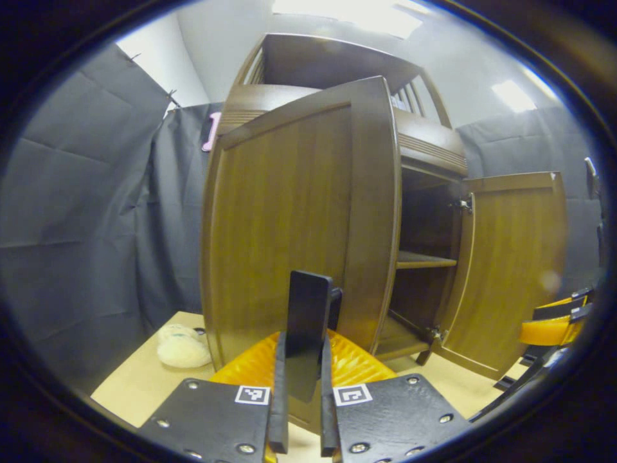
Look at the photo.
depth at the surface at (160, 155): 79.9 cm
depth at the surface at (155, 283): 75.9 cm
depth at the surface at (186, 195): 85.6 cm
depth at the surface at (144, 240): 75.4 cm
